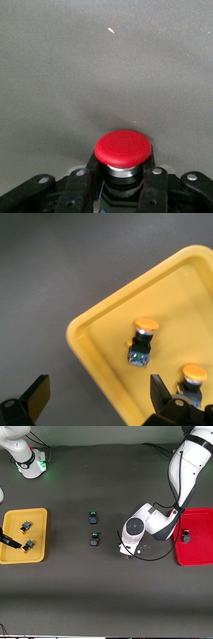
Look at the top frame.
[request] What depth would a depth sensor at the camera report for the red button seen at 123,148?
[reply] 5.2 in
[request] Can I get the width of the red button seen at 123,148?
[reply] 1.5 in
